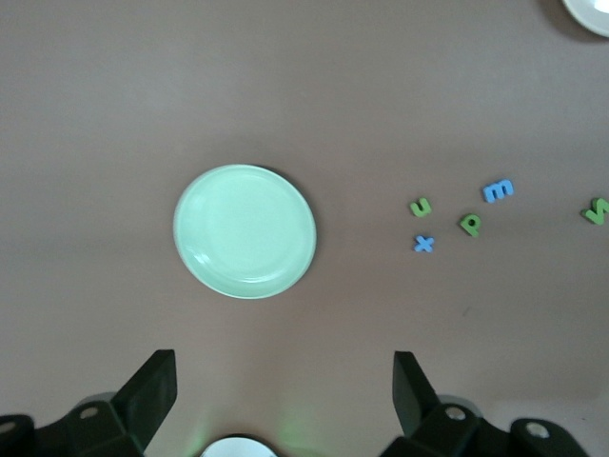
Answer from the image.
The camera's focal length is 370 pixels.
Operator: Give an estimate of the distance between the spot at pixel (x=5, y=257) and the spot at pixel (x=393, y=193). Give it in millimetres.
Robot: It comes to 604 millimetres.
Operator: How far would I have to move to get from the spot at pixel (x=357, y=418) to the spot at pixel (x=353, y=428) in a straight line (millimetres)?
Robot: Estimated: 24 millimetres.
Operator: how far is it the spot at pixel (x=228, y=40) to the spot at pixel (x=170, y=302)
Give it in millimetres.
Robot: Approximately 395 millimetres.
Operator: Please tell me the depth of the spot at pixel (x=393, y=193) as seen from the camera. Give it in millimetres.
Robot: It's roughly 528 millimetres from the lens.
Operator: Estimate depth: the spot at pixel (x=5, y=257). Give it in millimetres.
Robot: Around 571 millimetres.
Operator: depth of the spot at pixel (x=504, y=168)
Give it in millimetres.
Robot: Roughly 514 millimetres from the viewpoint.
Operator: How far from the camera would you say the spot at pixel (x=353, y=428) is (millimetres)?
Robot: Roughly 653 millimetres.
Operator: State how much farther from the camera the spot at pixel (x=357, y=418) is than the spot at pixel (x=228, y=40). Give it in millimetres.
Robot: The spot at pixel (x=357, y=418) sits 172 millimetres further back.
